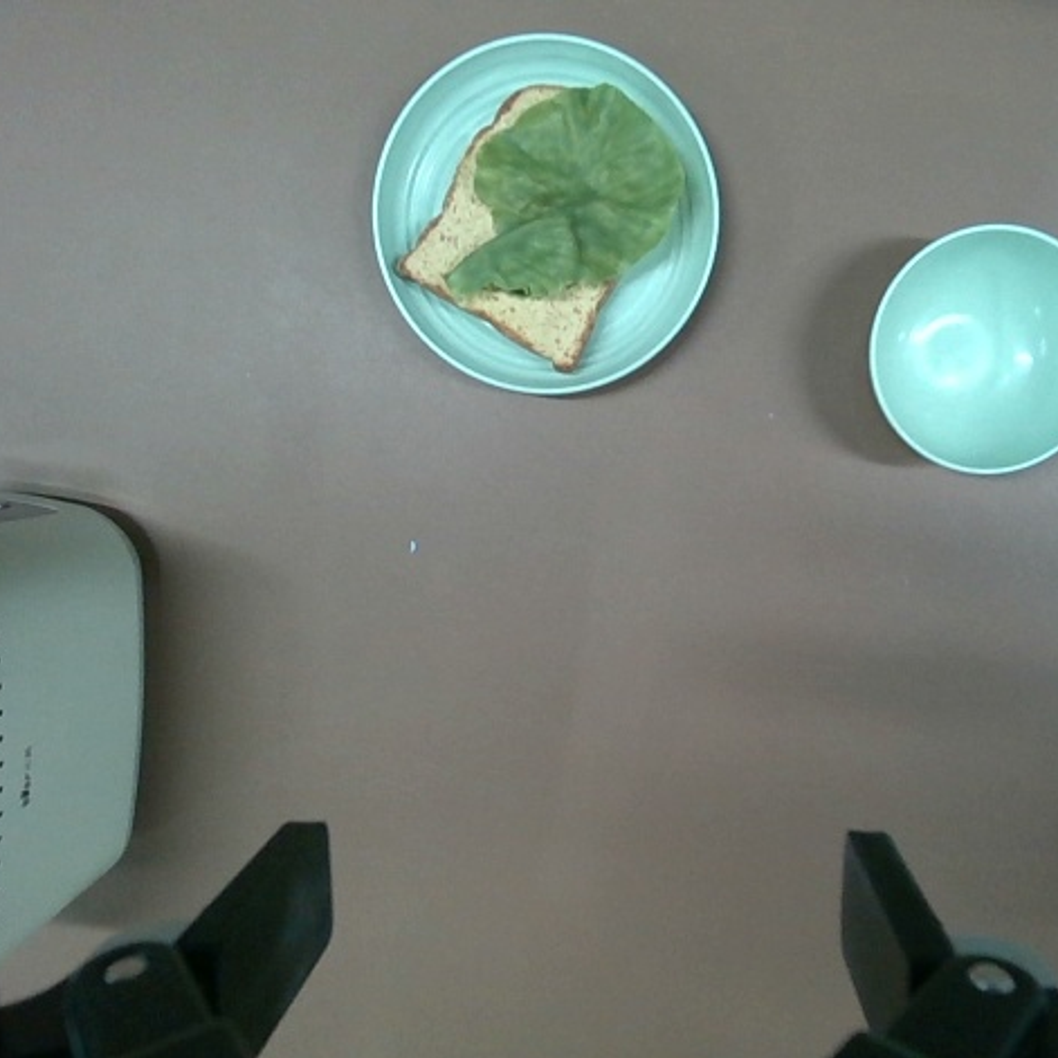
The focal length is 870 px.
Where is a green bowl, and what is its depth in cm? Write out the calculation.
Pixel: (989, 347)
Edges: (992, 225), (992, 472)
Apparent size = 472 - 225 = 247 px
Physical size: about 13.8 cm
Depth = focal length * physical size / apparent size = 870 * 13.8 / 247 = 48.6 cm
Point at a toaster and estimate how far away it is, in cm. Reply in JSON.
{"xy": [28, 695], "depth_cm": 44.0}
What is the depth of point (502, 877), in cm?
57.8
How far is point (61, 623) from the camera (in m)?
0.463
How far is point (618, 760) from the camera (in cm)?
56.6
